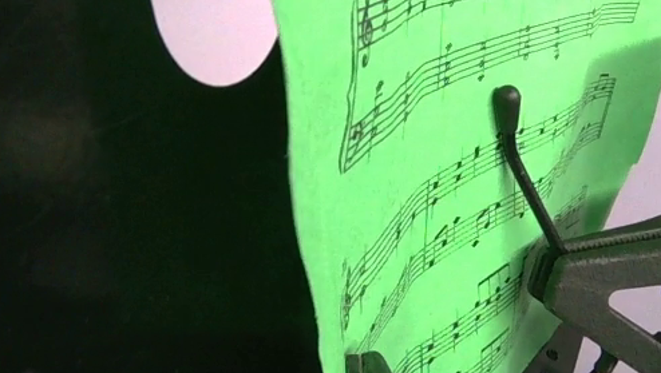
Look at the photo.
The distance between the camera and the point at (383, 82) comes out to nine centimetres.
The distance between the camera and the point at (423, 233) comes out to twelve centimetres.
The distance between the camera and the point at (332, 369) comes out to eight centimetres.
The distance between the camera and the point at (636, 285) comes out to fifteen centimetres.
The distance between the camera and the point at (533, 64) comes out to fourteen centimetres.
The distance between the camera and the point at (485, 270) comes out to fifteen centimetres.
